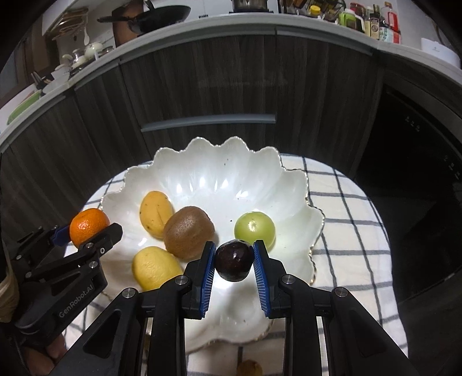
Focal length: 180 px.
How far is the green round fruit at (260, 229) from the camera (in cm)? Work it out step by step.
True span ≈ 4.8 cm
Endpoints: (237, 220), (276, 236)
Span in the image = √((276 - 237)² + (236 - 220)²) = 42 px
Depth = focal length × true span / span in the image = 180 × 4.8 / 42 = 20.6 cm
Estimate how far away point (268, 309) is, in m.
0.061
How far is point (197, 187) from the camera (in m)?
0.289
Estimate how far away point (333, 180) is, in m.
0.291
